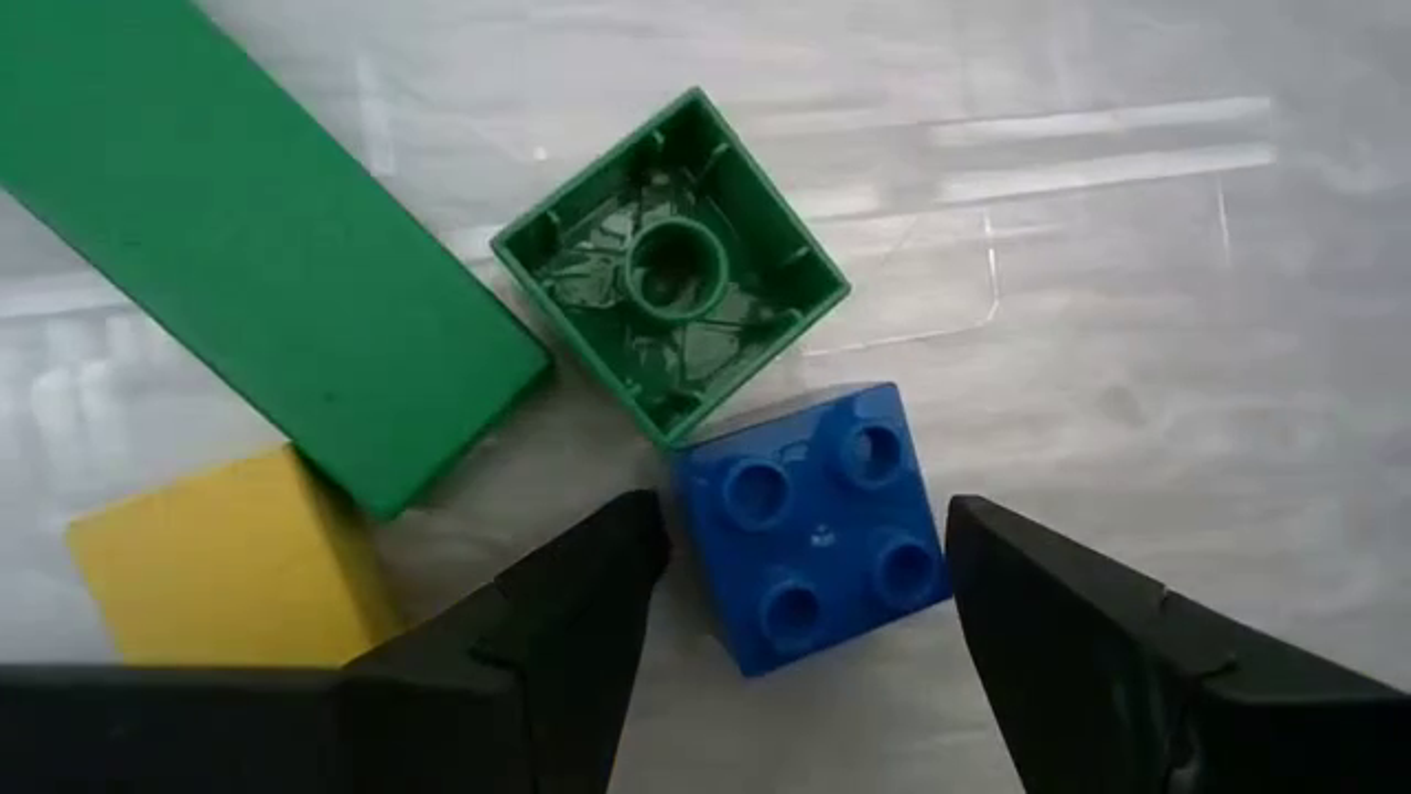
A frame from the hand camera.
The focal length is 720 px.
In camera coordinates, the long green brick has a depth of 8.1 cm.
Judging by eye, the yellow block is 8.3 cm from the camera.
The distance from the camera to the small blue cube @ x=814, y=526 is 9.3 cm.
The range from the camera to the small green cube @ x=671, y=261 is 9.6 cm.
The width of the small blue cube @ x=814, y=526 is 3.2 cm.
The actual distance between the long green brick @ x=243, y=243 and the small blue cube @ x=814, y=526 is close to 7.6 cm.
